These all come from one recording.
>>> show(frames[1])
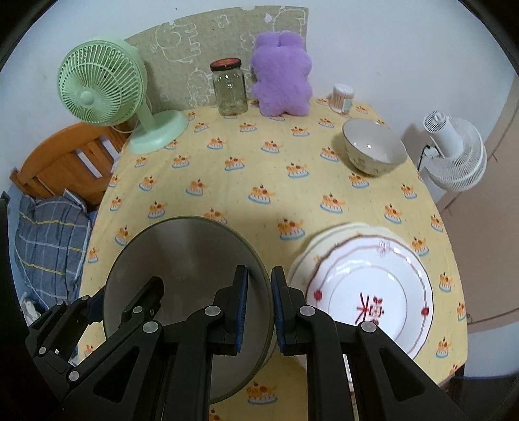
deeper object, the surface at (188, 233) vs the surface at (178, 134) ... surface at (178, 134)
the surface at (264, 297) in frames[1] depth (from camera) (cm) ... 10
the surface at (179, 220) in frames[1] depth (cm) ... 13
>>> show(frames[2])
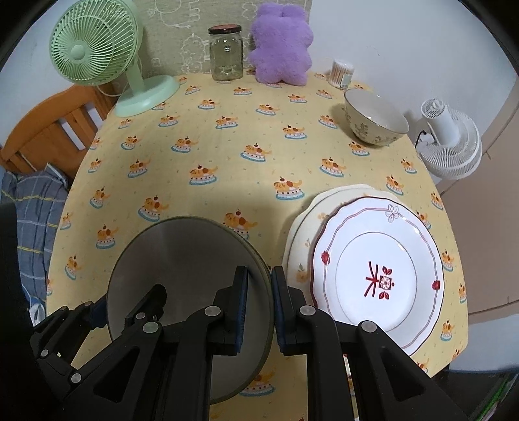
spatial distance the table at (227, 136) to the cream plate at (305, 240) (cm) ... 21
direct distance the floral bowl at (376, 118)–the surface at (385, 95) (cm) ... 36
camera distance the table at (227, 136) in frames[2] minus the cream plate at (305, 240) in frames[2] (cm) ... 11
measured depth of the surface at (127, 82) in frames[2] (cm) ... 38
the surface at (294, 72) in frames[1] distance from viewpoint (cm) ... 34
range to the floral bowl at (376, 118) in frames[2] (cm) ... 29
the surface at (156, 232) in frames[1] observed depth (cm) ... 13
